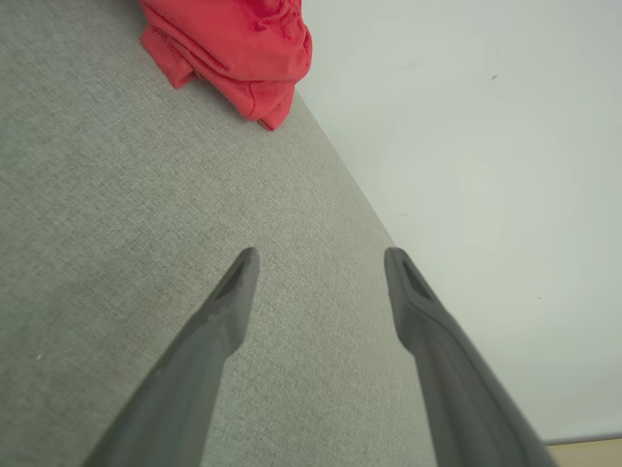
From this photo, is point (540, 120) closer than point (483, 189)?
Yes

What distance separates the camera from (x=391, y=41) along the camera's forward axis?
1.545 feet

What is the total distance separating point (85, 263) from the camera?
12.4cm

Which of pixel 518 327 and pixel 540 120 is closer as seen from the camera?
pixel 540 120

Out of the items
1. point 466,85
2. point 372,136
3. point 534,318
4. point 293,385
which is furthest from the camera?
point 534,318

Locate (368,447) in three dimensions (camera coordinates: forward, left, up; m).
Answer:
(0.234, -0.042, -0.156)

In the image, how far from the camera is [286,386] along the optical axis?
187 mm

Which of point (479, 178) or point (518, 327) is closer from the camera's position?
point (479, 178)

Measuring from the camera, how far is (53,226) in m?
0.119

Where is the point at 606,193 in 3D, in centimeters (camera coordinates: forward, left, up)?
(56.9, -55.3, 7.4)

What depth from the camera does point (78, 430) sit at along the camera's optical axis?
0.360ft

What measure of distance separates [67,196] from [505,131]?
60.9 centimetres

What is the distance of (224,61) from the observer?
17.9 centimetres

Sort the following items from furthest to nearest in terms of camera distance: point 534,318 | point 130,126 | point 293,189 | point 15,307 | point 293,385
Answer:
1. point 534,318
2. point 293,189
3. point 293,385
4. point 130,126
5. point 15,307

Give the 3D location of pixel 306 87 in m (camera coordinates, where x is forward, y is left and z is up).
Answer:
(0.532, 0.009, 0.248)

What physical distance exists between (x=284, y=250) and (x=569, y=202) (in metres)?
0.639

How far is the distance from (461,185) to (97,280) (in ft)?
2.018

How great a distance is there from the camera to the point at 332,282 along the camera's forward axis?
10.14 inches

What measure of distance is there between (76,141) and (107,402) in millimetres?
105

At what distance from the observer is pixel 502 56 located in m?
0.461

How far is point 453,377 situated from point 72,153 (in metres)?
0.157

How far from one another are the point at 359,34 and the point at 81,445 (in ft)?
1.786

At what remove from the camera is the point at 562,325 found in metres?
0.799
